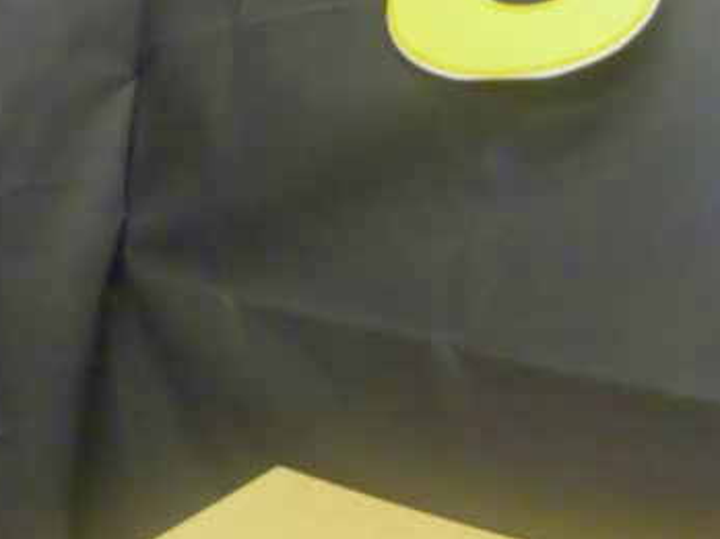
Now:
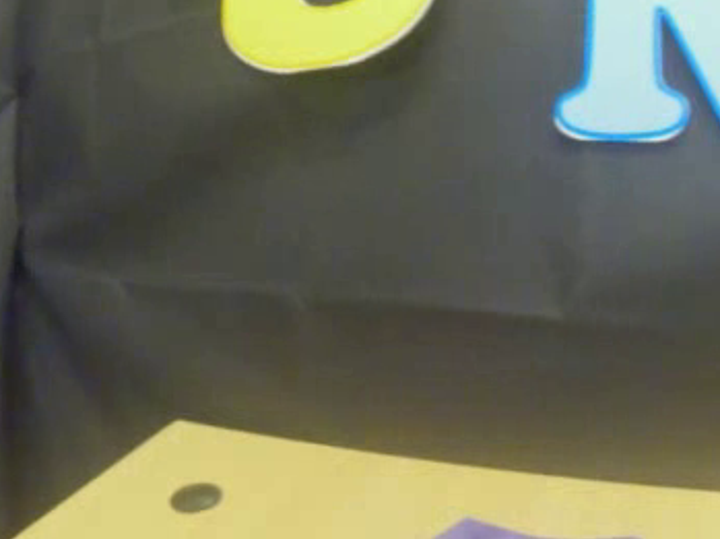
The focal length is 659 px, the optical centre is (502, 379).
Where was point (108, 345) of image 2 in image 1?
[212, 370]
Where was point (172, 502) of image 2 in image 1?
out of view
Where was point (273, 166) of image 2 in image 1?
[437, 188]
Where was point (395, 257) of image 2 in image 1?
[577, 316]
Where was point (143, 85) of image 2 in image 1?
[286, 77]
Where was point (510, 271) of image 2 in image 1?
[718, 350]
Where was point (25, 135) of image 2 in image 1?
[142, 120]
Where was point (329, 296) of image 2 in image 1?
[488, 351]
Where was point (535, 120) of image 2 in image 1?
out of view
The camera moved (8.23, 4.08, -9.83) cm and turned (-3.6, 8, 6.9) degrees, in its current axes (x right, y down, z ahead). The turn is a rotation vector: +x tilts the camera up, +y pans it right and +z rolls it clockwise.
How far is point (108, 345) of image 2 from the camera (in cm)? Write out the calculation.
Same point in image 1: (212, 370)
Lens distortion: too large to triangulate
Depth ≈ 78.6 cm
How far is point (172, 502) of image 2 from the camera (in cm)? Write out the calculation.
Same point in image 1: out of view, so can't triangulate
Depth ≈ 58.0 cm
